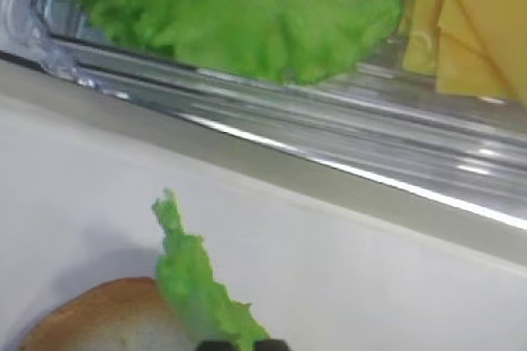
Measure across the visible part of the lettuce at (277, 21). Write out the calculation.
Actual size ≈ 9.6 cm
Edges: (90, 21), (398, 21)
Size in the image = 398 - 90 = 308 px
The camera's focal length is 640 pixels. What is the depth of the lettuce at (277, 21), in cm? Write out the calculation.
Distance = focal length × actual size / size in the image = 640 × 9.6 / 308 = 19.9 cm
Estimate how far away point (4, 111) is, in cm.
24.2
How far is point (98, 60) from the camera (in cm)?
18.8
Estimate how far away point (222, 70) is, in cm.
19.1
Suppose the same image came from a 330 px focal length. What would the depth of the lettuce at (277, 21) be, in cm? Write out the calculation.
Distance = focal length × actual size / size in the image = 330 × 9.6 / 308 = 10.3 cm
